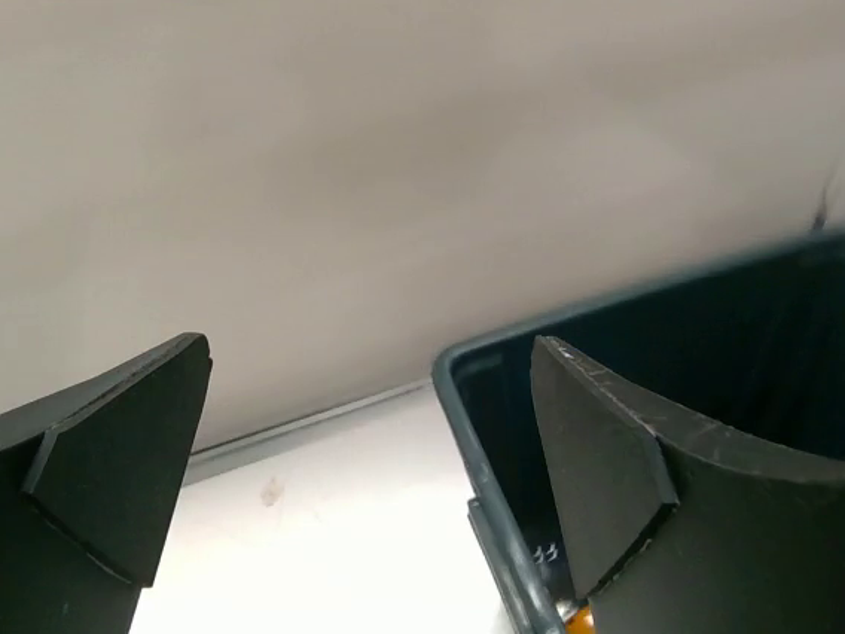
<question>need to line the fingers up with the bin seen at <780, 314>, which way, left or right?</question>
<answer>Right</answer>
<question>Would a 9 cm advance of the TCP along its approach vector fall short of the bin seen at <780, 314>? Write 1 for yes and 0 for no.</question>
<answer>1</answer>
